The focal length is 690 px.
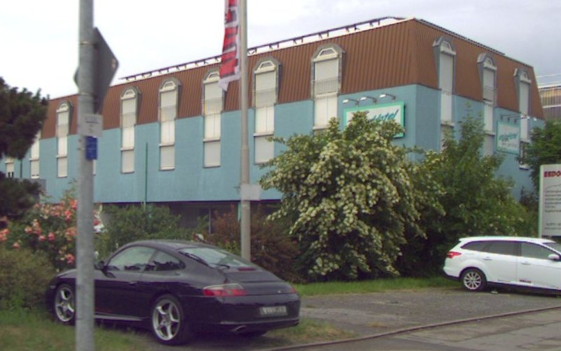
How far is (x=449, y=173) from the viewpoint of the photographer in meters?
25.6

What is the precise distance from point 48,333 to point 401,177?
15960mm

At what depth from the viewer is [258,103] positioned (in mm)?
38069

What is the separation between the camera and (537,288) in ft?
68.5

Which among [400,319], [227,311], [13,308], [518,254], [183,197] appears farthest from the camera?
[183,197]

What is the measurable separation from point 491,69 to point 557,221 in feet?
58.7

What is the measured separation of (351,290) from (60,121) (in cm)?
3721

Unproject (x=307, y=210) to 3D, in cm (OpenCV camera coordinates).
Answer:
(73, 103, 2109)

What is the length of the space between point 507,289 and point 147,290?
45.8 feet

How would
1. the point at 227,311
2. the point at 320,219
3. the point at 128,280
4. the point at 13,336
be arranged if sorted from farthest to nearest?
the point at 320,219, the point at 128,280, the point at 227,311, the point at 13,336

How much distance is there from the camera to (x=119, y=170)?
4474cm

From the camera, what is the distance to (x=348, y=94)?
33741mm

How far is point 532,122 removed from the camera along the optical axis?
141 ft

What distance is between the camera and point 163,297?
8.60 metres

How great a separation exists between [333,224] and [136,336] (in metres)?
13.4

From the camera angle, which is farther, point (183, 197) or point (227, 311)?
point (183, 197)

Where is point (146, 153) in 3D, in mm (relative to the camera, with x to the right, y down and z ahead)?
(-8422, -1404, 43105)

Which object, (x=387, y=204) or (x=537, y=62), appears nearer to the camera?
(x=387, y=204)

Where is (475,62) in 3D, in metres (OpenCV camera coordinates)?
(9.33, -5.27, 37.80)

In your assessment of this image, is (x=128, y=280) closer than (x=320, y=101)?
Yes

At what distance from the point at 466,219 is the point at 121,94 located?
26974 millimetres

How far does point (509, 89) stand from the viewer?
40.6 m

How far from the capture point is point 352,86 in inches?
1365
